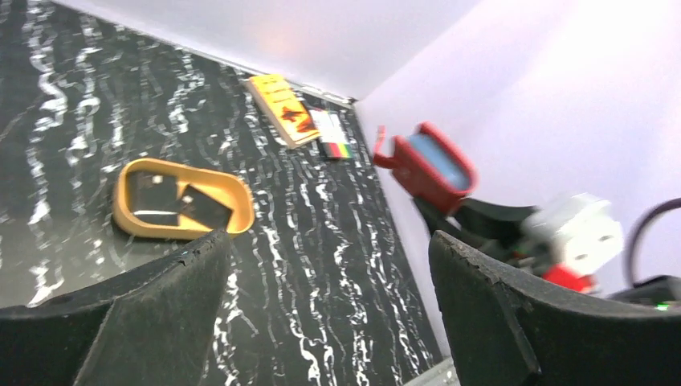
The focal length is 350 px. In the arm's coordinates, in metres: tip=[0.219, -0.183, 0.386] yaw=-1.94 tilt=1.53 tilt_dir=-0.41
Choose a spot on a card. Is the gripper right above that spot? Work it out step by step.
Card: pixel (201, 208)
Going straight down, the gripper lands at: (98, 365)
Error right in the picture ≈ 0.060 m
Error up in the picture ≈ 0.230 m
Picture right, in the arm's axes = (cos(yaw), sin(yaw)) = (cos(-1.94), sin(-1.94)) = (-0.361, -0.933)
Picture up, in the arm's axes = (-sin(yaw), cos(yaw)) = (0.933, -0.361)
Move = error right × picture right + error up × picture up = 0.060 × (-0.361, -0.933) + 0.230 × (0.933, -0.361) = (0.193, -0.139) m
Goal = tip + move = (0.219, -0.183) + (0.193, -0.139) = (0.412, -0.322) m
Length of the move = √(0.193² + (-0.139)²) = 0.238 m
Lined up (within 0.02 m)? 0.238 ≥ 0.02, so no
